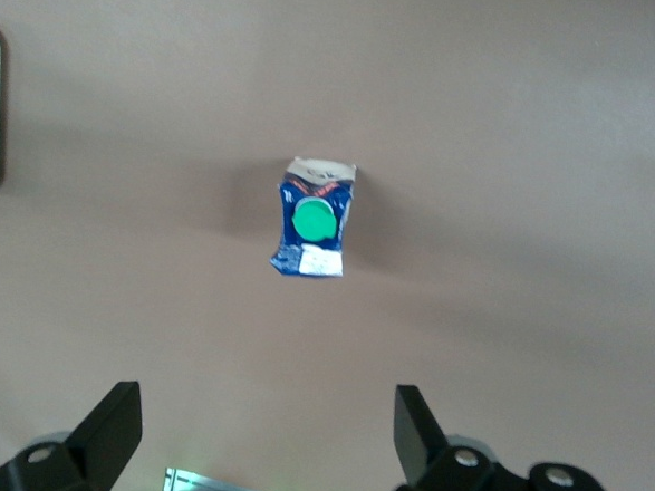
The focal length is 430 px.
The milk is positioned to the gripper's right.
Counting only the direction the gripper points, the milk is ahead of the jaw tips by 185 millimeters.
The up/down move of the end effector in its own frame that lines it up with the milk is 44 millimeters up.
